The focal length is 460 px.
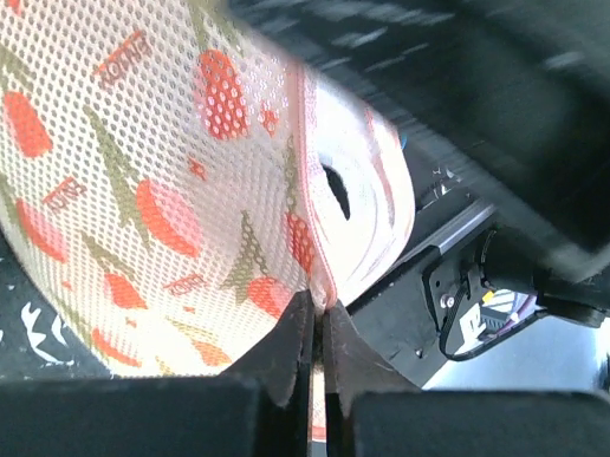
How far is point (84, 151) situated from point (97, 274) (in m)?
0.058

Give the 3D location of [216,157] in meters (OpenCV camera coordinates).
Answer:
(-0.028, -0.023, 0.151)

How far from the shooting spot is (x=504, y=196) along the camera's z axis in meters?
0.078

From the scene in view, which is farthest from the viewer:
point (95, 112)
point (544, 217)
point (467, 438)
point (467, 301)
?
point (467, 301)

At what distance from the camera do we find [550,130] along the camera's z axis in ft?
0.249

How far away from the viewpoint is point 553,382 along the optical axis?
620 millimetres

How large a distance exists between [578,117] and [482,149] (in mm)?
16

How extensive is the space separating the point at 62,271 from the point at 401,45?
0.188 metres

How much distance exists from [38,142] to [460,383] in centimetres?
44.0

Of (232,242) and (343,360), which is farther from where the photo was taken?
(232,242)

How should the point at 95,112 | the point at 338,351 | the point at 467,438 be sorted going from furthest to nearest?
1. the point at 95,112
2. the point at 338,351
3. the point at 467,438

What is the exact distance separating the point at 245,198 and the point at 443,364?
36.0cm

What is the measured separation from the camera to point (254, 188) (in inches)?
5.76

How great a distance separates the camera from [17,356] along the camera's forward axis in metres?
0.228

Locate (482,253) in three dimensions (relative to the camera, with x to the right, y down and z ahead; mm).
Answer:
(175, 24, 443)

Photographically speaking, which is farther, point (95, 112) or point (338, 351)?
point (95, 112)

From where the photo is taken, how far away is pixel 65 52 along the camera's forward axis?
0.509 ft

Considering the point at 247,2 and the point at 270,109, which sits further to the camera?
the point at 270,109

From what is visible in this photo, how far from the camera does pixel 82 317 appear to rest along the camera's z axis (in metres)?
0.224

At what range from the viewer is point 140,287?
0.194 meters

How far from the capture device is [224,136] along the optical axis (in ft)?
0.479

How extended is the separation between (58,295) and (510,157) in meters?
0.214

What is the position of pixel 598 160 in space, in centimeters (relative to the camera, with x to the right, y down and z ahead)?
(4.9, -1.2, 7.5)
